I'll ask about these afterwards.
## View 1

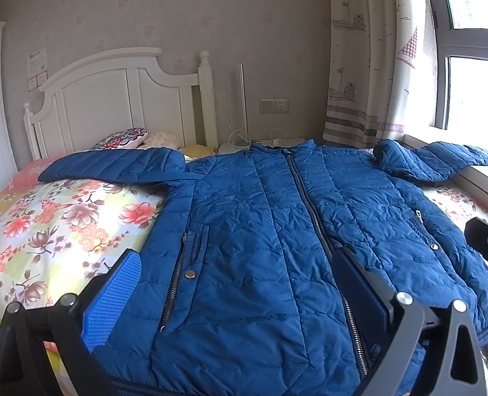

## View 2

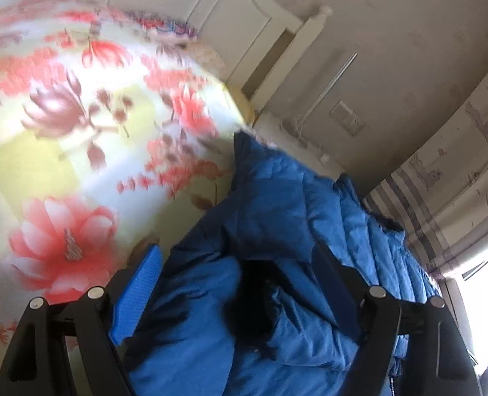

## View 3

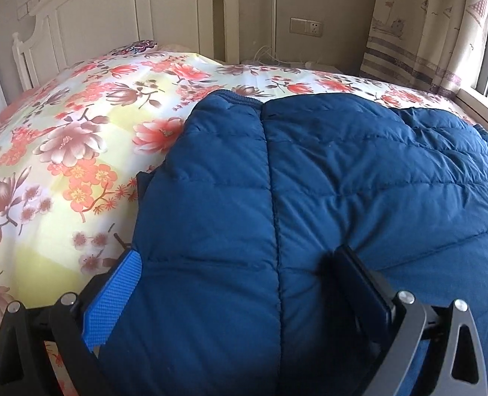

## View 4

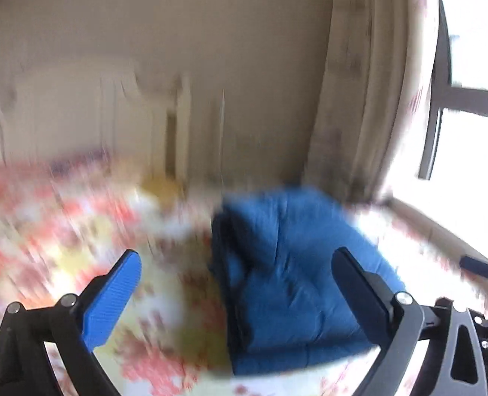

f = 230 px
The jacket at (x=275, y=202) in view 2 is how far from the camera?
Around 0.166 m.

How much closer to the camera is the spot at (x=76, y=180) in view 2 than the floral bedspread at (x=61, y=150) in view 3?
0.053 m.

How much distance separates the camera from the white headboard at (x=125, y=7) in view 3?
Around 0.748 m.

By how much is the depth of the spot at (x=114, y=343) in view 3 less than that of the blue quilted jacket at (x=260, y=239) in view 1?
0.225 m.

